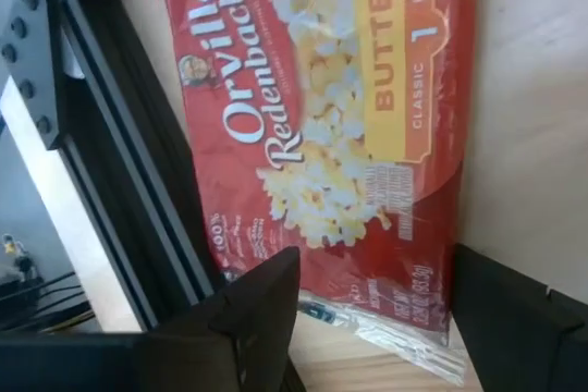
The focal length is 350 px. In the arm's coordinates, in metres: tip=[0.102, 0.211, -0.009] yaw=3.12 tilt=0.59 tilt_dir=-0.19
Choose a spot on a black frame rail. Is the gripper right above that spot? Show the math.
Black frame rail: pixel (114, 163)
Spot straight below the gripper: (377, 261)
Gap right in the image ≈ -0.121 m
Gap up in the image ≈ 0.023 m
Image right, in the arm's axes = (cos(yaw), sin(yaw)) = (cos(3.12), sin(3.12)) = (-1.000, 0.022)
Image up, in the arm's axes = (-sin(yaw), cos(yaw)) = (-0.022, -1.000)
Move = gap right * image right + gap up * image up = -0.121 * (-1.000, 0.022) + 0.023 * (-0.022, -1.000) = (0.120, -0.026) m
Target = tip + move = (0.102, 0.211) + (0.120, -0.026) = (0.222, 0.185) m
Length of the move = sqrt(0.120^2 + (-0.026)^2) = 0.123 m
Lined up (within 0.02 m)? 0.123 >= 0.02, so no
